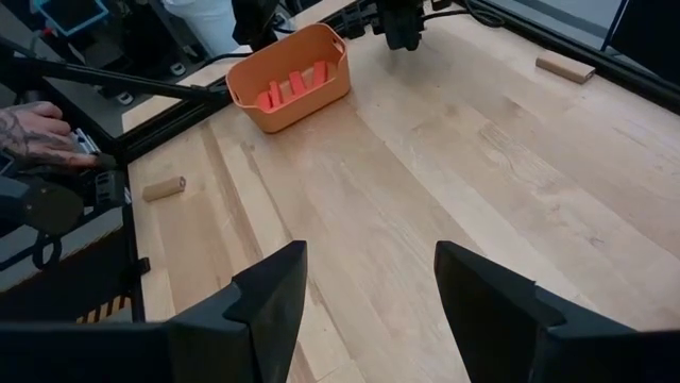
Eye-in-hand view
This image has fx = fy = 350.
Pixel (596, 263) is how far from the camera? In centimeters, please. Around 35.2 cm.
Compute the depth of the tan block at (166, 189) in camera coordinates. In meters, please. Around 0.591 m.
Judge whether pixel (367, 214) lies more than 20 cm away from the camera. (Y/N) Y.
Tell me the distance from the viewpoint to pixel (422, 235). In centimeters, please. Around 42.5 cm.
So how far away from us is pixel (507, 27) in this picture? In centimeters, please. Around 58.2 cm.
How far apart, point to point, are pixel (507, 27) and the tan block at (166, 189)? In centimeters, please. Around 64.8 cm.
